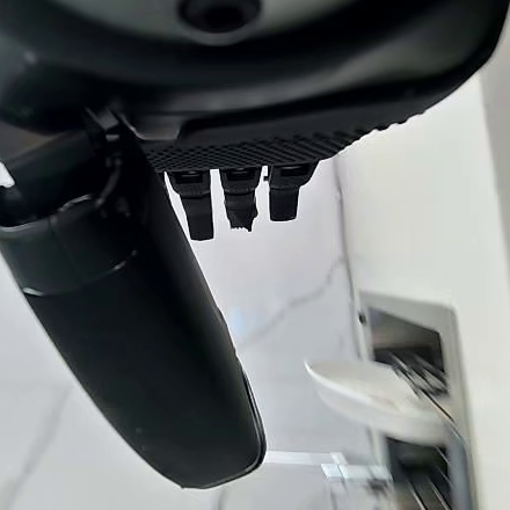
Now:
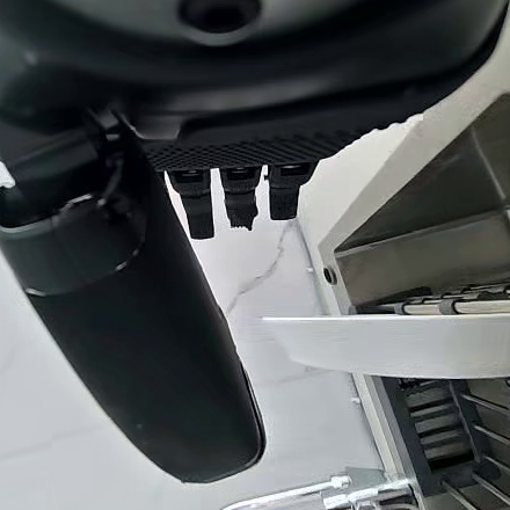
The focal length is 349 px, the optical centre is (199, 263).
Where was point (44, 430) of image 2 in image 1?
hidden
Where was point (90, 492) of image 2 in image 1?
hidden
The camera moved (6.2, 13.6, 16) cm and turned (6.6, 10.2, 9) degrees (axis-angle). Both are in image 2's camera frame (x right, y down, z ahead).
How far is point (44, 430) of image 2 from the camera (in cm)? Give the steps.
In image 1: hidden, so can't triangulate
Depth by eye ≈ 58.1 cm
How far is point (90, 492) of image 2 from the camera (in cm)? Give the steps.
In image 1: hidden, so can't triangulate
Depth by eye ≈ 55.4 cm
